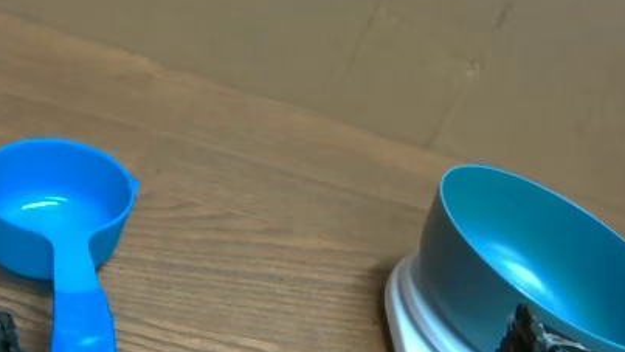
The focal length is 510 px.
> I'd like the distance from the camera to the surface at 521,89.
About 65.8 cm.
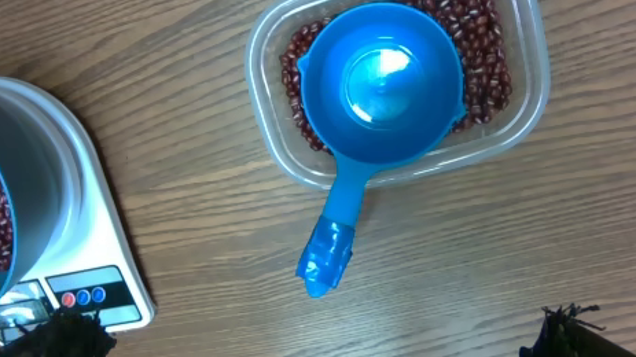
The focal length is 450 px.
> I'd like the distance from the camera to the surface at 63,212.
About 32.4 cm.
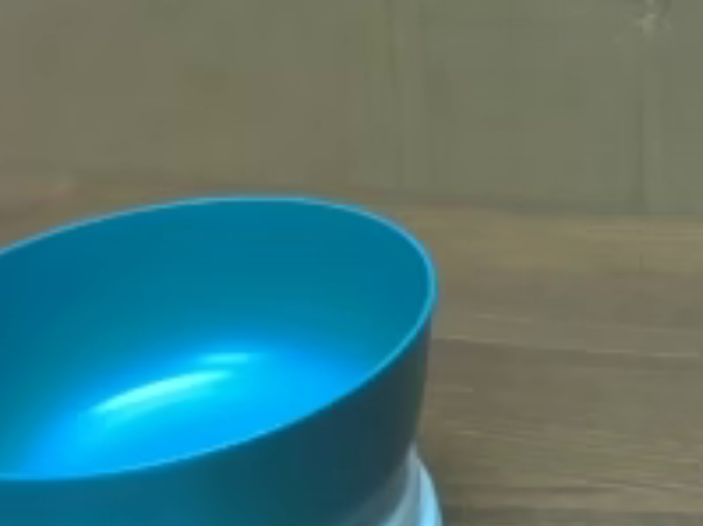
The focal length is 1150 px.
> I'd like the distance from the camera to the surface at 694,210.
About 62.0 cm.
